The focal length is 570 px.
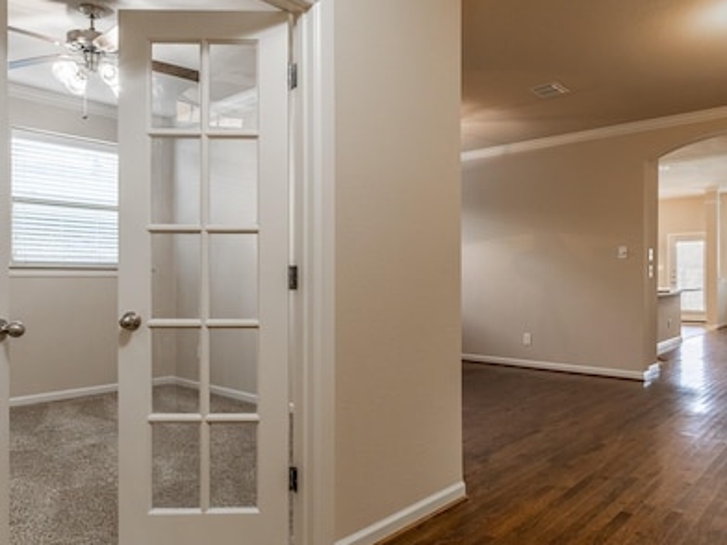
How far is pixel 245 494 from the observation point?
2.08 m

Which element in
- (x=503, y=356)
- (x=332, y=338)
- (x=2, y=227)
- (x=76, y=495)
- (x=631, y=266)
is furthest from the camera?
(x=503, y=356)

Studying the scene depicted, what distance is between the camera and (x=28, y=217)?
503cm

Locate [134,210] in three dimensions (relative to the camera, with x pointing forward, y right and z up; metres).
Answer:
(2.05, -0.80, 0.21)

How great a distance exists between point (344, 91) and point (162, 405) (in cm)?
132

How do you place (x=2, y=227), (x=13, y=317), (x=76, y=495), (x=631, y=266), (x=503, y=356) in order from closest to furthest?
(x=2, y=227) < (x=76, y=495) < (x=13, y=317) < (x=631, y=266) < (x=503, y=356)

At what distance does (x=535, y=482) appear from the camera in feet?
9.59

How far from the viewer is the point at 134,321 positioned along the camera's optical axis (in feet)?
6.60

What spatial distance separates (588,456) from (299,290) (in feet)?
7.50

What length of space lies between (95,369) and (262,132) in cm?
405

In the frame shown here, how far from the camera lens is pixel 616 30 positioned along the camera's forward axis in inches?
149

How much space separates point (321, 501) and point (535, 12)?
309cm

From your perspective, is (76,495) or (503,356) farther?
(503,356)

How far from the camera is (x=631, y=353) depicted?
572 centimetres

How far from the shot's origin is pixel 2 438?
1.73 m

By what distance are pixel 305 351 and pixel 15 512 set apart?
5.59 feet

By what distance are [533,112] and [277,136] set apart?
4095mm

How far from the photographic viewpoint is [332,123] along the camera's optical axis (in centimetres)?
210

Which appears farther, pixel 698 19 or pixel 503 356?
pixel 503 356

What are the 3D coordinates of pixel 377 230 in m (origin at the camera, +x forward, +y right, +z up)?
(2.29, 0.06, 0.16)

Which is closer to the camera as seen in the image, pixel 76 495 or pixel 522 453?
pixel 76 495

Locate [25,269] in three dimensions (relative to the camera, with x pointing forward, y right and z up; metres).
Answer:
(4.98, -2.85, 0.01)

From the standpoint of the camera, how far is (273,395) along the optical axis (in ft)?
6.78
